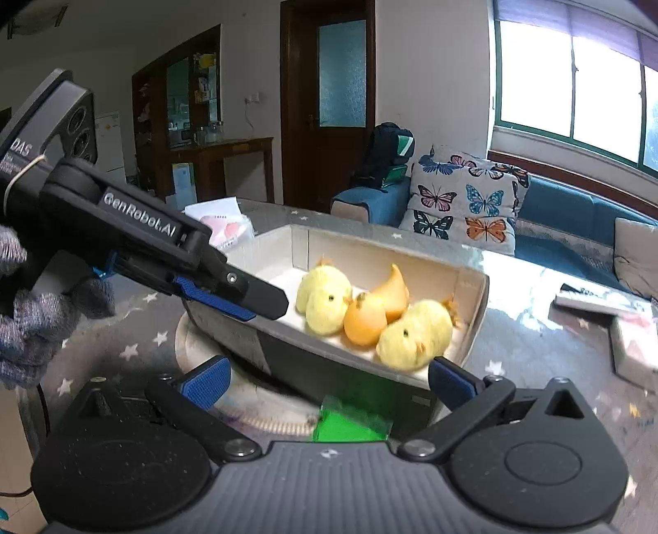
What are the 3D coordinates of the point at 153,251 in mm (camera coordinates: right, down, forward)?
(-72, -14, 111)

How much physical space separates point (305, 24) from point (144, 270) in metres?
2.756

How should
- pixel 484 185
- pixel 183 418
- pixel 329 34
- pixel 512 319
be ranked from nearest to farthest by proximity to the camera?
pixel 183 418 < pixel 512 319 < pixel 484 185 < pixel 329 34

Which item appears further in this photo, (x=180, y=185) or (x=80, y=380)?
(x=180, y=185)

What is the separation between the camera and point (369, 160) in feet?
4.693

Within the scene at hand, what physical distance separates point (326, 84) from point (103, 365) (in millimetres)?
2627

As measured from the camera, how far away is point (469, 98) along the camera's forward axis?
4.915 feet

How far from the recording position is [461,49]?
4.452 feet

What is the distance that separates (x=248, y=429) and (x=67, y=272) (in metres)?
0.178

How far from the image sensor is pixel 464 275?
31.6 centimetres

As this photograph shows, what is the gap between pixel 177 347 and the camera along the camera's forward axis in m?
0.305

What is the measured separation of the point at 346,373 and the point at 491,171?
1.600 m

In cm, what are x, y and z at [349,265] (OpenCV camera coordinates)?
(2.8, -2.6, 40.3)

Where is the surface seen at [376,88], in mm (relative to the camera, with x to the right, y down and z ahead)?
(328, -1344, 1770)

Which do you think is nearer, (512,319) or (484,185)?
(512,319)

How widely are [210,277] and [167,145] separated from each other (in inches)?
171.43

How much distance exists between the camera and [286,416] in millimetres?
237

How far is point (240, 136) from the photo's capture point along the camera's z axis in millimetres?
2553

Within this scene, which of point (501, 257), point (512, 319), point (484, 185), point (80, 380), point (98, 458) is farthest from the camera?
point (484, 185)

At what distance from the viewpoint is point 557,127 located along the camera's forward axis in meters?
1.683

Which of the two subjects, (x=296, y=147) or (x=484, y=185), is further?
(x=296, y=147)

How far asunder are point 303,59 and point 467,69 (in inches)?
53.51

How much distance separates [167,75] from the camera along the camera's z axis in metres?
3.044
